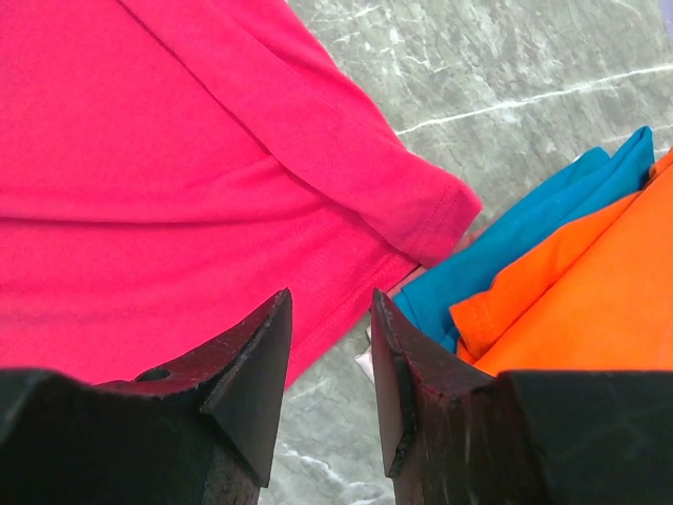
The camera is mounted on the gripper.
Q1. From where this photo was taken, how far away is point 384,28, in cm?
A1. I'd say 25.2 centimeters.

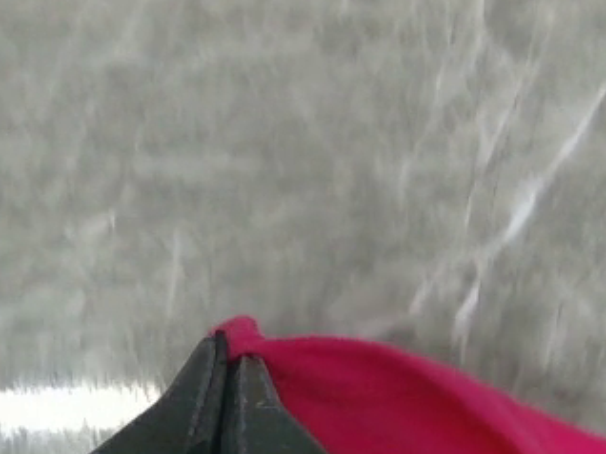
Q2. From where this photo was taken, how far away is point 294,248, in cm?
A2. I'd say 24.4 centimeters.

